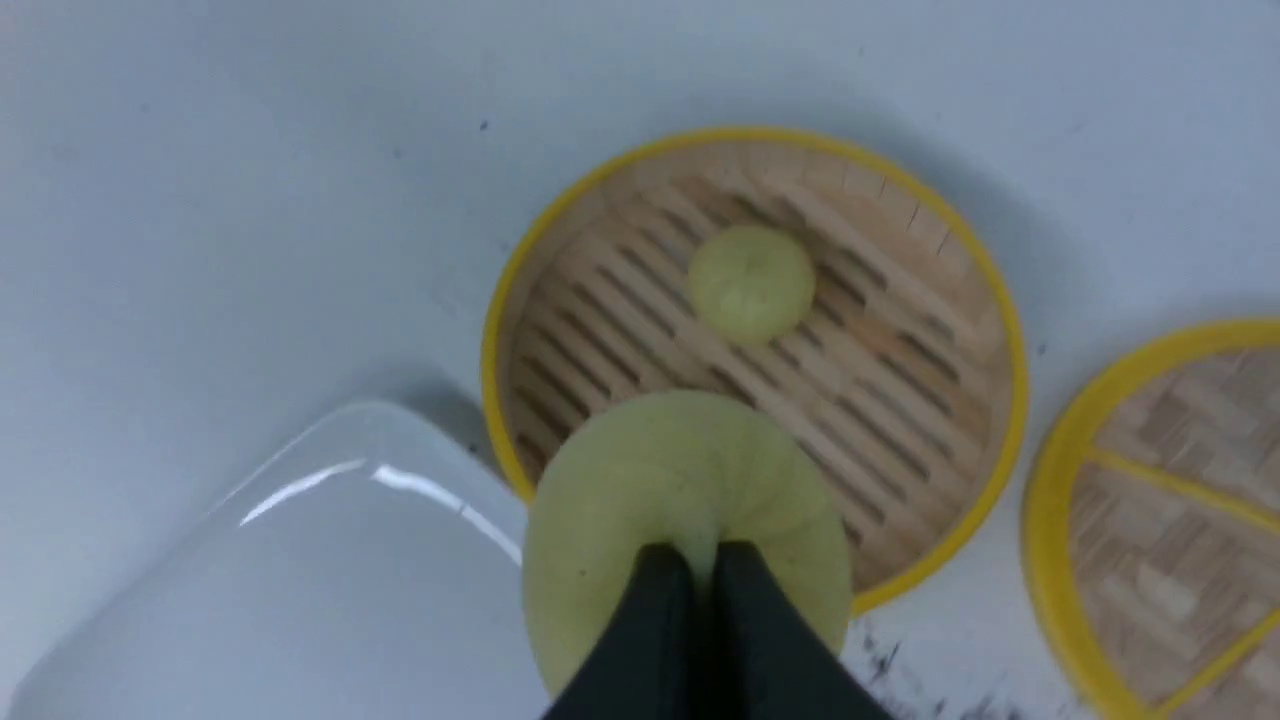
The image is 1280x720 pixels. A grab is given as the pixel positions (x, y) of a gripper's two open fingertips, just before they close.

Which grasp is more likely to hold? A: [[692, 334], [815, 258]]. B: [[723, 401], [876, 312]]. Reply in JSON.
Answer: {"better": "A", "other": "misses"}

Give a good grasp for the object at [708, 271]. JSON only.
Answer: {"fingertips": [[666, 284], [837, 295]]}

